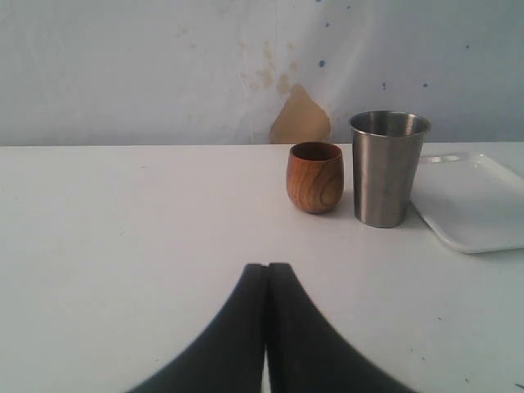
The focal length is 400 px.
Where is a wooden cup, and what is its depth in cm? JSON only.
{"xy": [315, 176], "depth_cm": 47.4}
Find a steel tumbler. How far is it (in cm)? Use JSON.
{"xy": [386, 168], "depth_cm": 43.3}
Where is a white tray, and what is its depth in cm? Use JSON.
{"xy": [480, 205], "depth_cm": 50.9}
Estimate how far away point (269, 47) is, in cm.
68.1
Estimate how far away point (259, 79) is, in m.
0.71
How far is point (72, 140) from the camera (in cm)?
77.7
